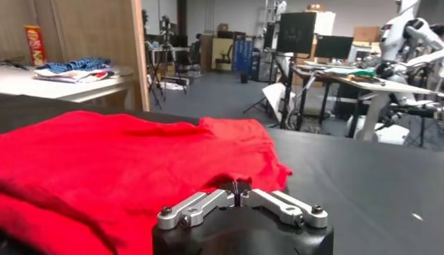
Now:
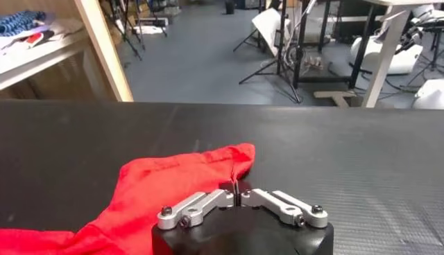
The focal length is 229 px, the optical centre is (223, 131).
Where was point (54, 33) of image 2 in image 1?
[114, 73]
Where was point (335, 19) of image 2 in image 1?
[335, 98]
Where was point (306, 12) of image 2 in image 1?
[306, 87]
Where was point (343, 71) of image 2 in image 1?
hidden
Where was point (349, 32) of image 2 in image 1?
[348, 111]
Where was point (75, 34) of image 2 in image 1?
[127, 76]
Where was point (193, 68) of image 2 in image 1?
hidden
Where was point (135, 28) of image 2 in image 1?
[160, 83]
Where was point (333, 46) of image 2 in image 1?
[332, 120]
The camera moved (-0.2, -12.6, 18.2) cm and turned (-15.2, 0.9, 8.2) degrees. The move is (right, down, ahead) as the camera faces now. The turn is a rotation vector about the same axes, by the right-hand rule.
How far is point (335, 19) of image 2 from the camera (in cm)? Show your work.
In image 1: (335, 98)
Lens distortion: small
Without the rotation = (335, 98) rotated by (15.2, -0.9, -8.2) degrees = (329, 15)
Parallax in x = 329 − 335 = -6 px, too small to triangulate
Depth ≈ 317.5 cm
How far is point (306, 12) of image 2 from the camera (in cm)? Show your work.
In image 1: (306, 87)
Lens distortion: small
Without the rotation = (306, 87) rotated by (15.2, -0.9, -8.2) degrees = (298, 7)
Parallax in x = 298 − 306 = -8 px, too small to triangulate
Depth ≈ 157.5 cm
